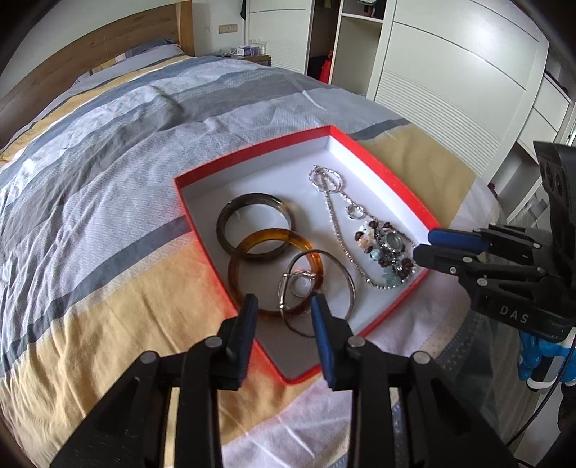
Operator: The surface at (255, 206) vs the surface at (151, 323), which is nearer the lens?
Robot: The surface at (151, 323).
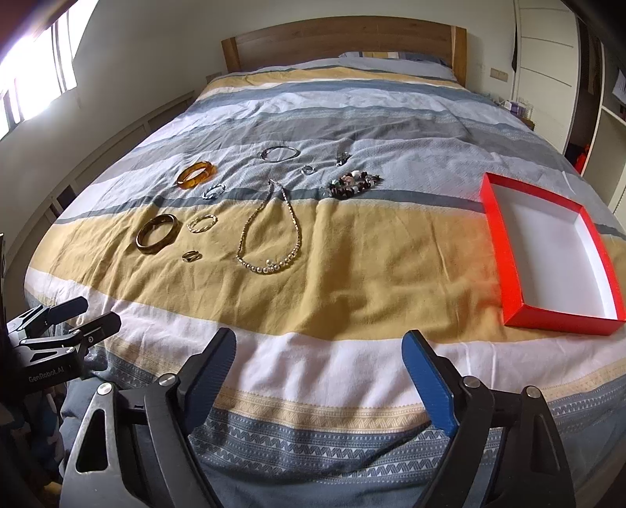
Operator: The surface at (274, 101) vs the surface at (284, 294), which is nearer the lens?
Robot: The surface at (284, 294).
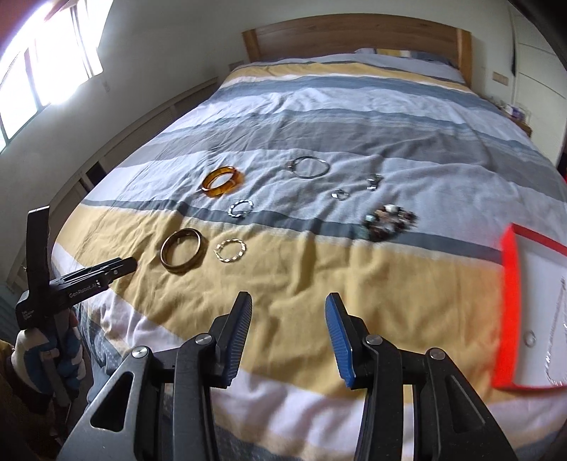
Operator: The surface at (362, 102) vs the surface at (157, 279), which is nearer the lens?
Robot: The surface at (157, 279).
